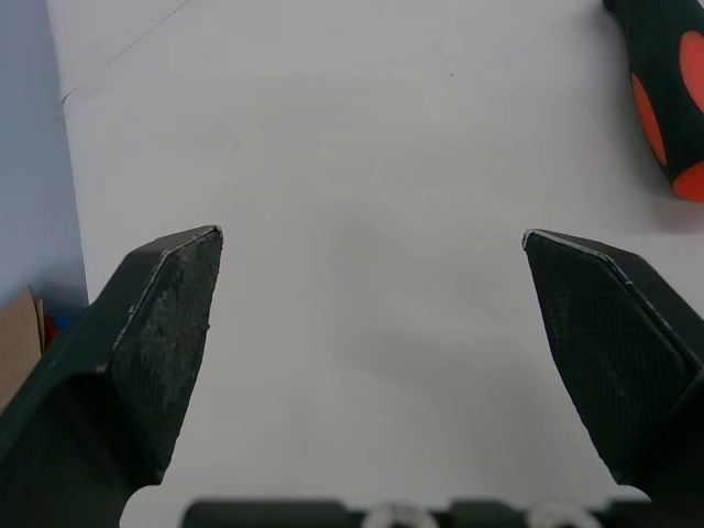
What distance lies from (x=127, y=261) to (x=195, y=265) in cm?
1.4

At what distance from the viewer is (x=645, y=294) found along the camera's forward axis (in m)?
0.064

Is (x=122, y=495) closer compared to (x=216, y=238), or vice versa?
(x=122, y=495)

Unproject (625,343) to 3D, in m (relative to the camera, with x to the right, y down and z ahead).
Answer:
(0.042, 0.012, 0.065)

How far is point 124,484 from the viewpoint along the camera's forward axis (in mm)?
64

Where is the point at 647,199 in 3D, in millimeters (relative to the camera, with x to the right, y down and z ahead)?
(99, -21, 142)

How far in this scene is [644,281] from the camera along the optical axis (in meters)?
0.066

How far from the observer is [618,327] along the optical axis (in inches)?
2.61

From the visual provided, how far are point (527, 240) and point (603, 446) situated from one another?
0.152ft

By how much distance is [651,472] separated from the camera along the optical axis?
0.062 meters

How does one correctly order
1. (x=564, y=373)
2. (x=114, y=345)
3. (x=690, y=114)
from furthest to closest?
1. (x=690, y=114)
2. (x=564, y=373)
3. (x=114, y=345)

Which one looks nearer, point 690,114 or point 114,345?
point 114,345

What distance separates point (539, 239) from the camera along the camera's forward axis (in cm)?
9.3

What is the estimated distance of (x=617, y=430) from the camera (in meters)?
0.066

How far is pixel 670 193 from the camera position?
140 millimetres

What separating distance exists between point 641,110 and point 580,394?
0.127 meters

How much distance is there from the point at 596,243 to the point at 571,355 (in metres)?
0.022

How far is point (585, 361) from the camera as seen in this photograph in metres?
0.074

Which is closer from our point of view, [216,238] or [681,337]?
[681,337]

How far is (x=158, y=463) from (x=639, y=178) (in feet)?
0.536

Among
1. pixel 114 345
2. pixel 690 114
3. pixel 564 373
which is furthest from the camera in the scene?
pixel 690 114

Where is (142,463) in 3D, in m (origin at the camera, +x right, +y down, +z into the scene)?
(-0.032, 0.030, 0.063)

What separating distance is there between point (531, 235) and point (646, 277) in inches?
1.24
